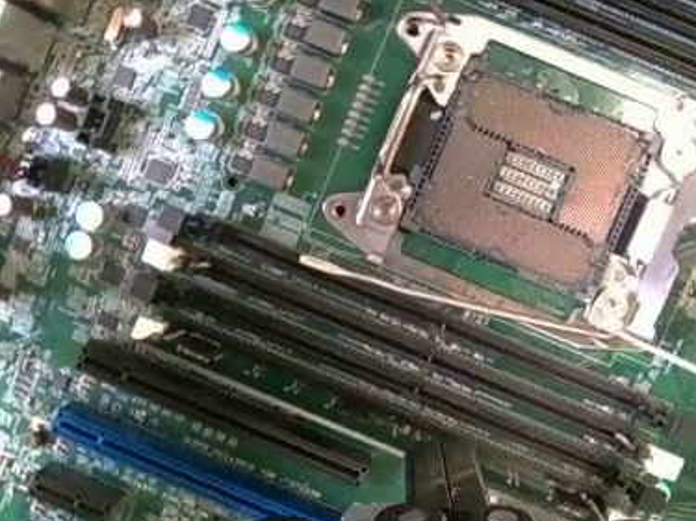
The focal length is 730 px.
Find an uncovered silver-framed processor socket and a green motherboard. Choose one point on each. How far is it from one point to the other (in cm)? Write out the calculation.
Uncovered silver-framed processor socket: pixel (526, 177), depth ≈ 20.9 cm
Green motherboard: pixel (184, 49), depth ≈ 21.3 cm
Difference across the image ≈ 10.6 cm
Depth difference = 21.3 - 20.9 = 0.4 cm
Distance = √(difference across the image² + depth difference²) = √(10.6² + 0.4²) = 10.6 cm
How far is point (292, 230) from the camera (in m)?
0.214
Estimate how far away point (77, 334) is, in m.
0.220
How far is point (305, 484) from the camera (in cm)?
21.9
